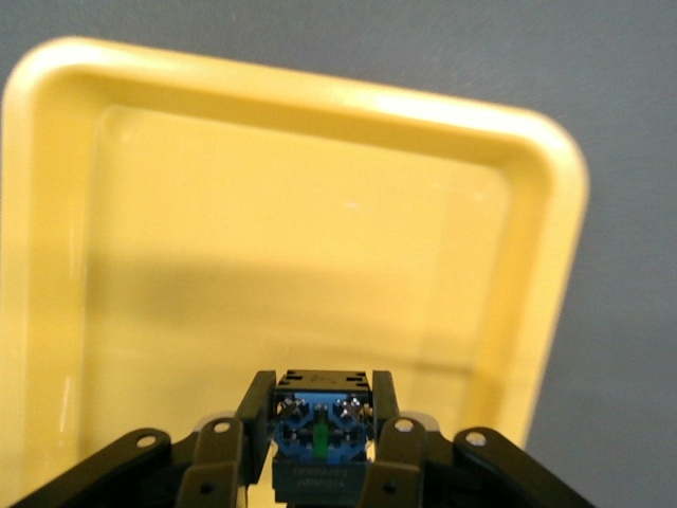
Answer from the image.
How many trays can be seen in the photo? There is one tray in the photo.
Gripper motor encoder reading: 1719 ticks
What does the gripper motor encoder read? The gripper motor encoder reads 1719 ticks.
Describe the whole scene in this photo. A yellow tray with rounded corners sits on a plain grey surface, and its visible inside looks empty. At the bottom of the photo, black gripper fingers hold a small black and blue part above the tray. The picture is a little blurry, and a soft shadow falls across the tray.
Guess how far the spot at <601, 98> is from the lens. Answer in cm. 19.9 cm.
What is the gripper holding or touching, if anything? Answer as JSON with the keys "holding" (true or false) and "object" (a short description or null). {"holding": true, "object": "small boxy black and blue part with a bit of green in the middle"}
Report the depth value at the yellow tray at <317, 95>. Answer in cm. 18.1 cm.
